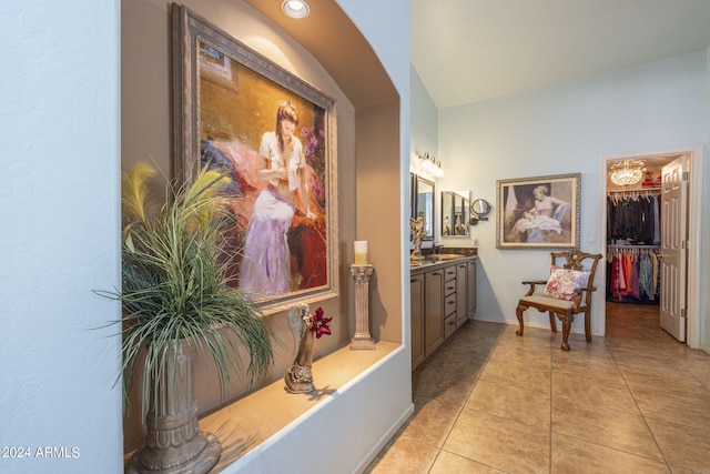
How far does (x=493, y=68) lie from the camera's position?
3.49 m

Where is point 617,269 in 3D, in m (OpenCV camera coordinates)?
(4.72, 0.58, 5.29)

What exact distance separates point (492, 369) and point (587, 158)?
9.44ft

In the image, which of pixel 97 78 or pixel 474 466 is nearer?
pixel 97 78

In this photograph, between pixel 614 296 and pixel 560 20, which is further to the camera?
pixel 614 296

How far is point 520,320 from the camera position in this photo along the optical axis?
3570mm

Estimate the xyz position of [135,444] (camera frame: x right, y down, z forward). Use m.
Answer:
(-0.73, 0.69, 0.98)

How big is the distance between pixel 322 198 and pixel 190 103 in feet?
2.74

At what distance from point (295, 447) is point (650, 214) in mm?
6995

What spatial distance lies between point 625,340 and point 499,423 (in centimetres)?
269

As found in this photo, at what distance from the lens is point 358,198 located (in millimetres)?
2100

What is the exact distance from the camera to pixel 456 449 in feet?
5.48

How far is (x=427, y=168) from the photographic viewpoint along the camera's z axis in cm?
389

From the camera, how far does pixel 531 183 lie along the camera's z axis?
390 centimetres

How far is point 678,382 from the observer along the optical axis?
2.41 m

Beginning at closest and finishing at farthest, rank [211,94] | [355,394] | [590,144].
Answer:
1. [211,94]
2. [355,394]
3. [590,144]

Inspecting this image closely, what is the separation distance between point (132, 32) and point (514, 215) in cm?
421

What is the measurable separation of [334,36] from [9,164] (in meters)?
1.47

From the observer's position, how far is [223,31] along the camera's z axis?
123 cm

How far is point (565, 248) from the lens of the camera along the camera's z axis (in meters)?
3.71

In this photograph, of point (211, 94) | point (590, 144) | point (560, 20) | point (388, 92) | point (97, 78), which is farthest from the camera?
point (590, 144)

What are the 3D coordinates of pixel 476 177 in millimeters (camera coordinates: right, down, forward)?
(1760, -868, 4258)

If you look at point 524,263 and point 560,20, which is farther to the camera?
point 524,263
